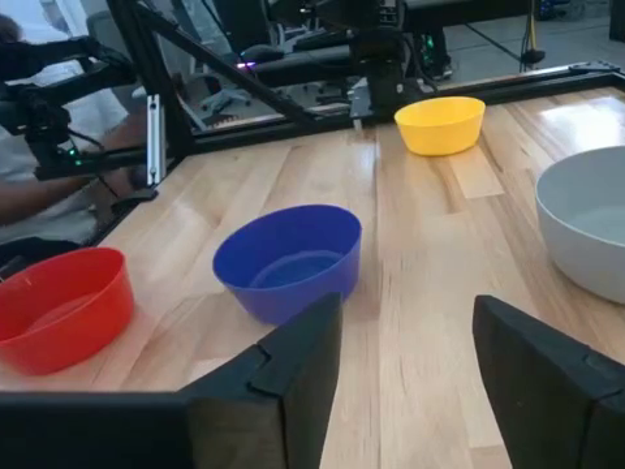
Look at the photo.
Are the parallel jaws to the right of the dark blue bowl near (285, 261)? Yes.
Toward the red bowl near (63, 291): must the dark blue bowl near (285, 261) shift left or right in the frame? Left.
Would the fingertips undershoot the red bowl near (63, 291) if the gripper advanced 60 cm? No.
